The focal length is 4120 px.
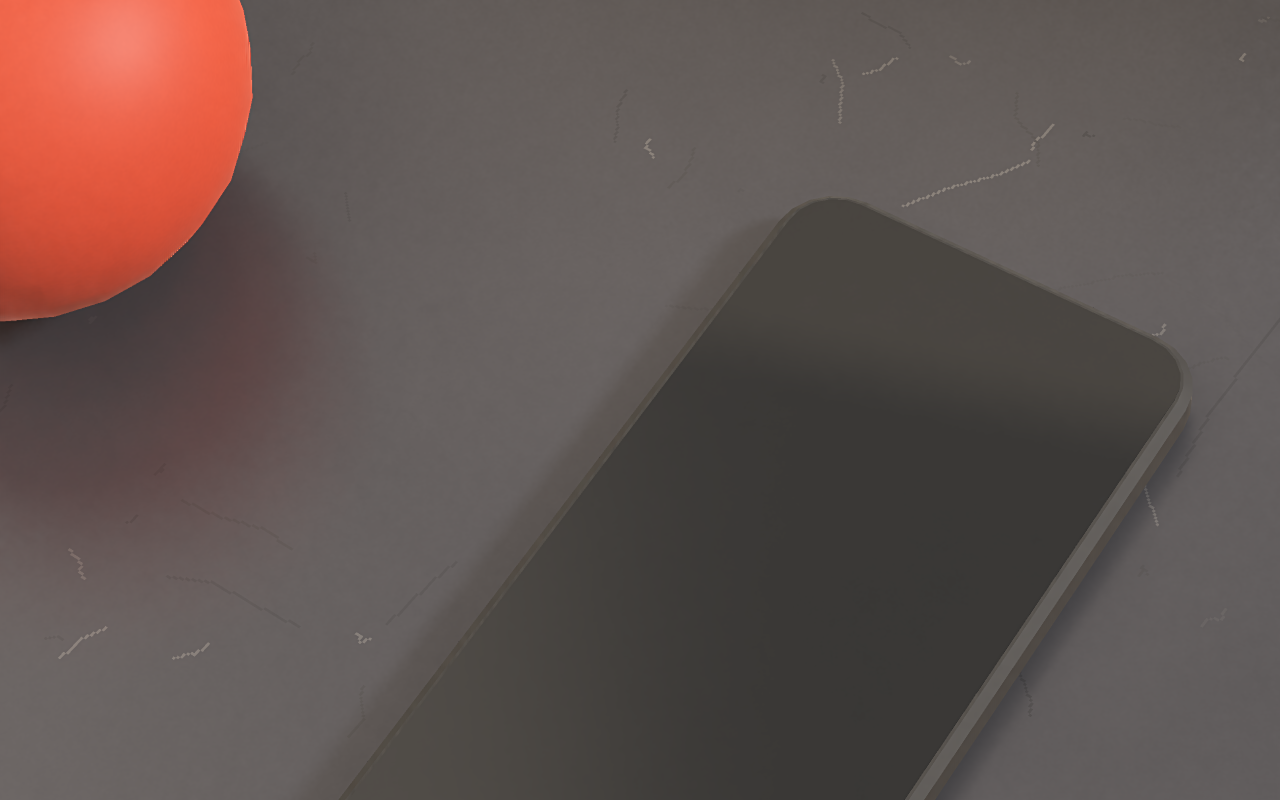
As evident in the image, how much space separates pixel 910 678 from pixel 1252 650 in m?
0.053

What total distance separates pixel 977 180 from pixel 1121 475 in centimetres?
6.8

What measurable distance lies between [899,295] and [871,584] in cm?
5.5

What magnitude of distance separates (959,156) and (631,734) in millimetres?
126

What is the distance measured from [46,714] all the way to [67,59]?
9.9 cm

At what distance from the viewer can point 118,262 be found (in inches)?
25.08

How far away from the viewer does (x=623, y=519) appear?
0.631 m

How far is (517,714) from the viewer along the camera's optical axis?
2.006 ft

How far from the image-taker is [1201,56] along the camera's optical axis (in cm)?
68.9

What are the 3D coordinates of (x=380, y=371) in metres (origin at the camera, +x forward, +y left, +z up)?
(0.659, 0.042, 0.005)

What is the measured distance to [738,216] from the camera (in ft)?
2.212

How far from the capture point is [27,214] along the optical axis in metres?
0.622

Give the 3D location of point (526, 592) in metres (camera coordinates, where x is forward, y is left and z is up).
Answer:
(0.624, 0.017, -0.029)

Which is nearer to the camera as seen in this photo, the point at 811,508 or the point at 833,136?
the point at 811,508

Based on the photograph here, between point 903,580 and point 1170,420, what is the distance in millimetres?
51

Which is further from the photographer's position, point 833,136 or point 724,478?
point 833,136

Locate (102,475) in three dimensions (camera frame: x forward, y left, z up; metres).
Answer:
(0.650, 0.085, -0.012)

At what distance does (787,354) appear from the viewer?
2.124ft

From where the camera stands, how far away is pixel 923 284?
654 mm

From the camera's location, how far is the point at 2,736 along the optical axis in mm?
623
